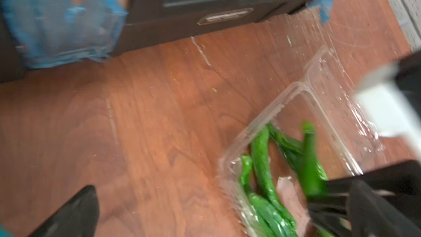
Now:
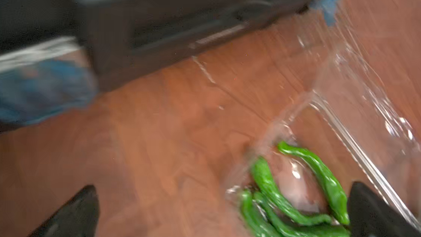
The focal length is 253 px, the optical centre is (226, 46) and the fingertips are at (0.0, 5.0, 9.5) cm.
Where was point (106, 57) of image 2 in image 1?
[141, 4]
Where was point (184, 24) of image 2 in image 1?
out of view
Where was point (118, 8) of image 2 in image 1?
out of view
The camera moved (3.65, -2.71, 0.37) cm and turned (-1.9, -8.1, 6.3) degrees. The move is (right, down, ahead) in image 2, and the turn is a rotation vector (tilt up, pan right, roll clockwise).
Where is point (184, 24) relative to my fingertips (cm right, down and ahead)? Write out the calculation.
Match in image 1: out of view, so can't triangulate
Depth by eye ~ 15.9 cm
Right of the camera = (x - centre x) * depth / focal length = (184 - 226) * 15.9 / 253 = -2.6 cm
Down from the camera = (y - centre y) * depth / focal length = (24 - 46) * 15.9 / 253 = -1.4 cm
From the fingertips = (right, down, depth) - fingertips = (-2.6, -1.4, 15.9) - (0.0, 5.0, 9.5) = (-2.6, -6.4, 6.4) cm
Between the fingers? no
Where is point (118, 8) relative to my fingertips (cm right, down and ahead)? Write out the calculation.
Match in image 1: out of view, so can't triangulate
Depth by eye ~ 10.2 cm
Right of the camera = (x - centre x) * depth / focal length = (118 - 226) * 10.2 / 253 = -4.4 cm
Down from the camera = (y - centre y) * depth / focal length = (8 - 46) * 10.2 / 253 = -1.5 cm
From the fingertips = (right, down, depth) - fingertips = (-4.4, -1.5, 10.2) - (0.0, 5.0, 9.5) = (-4.4, -6.5, 0.7) cm
Between the fingers? no
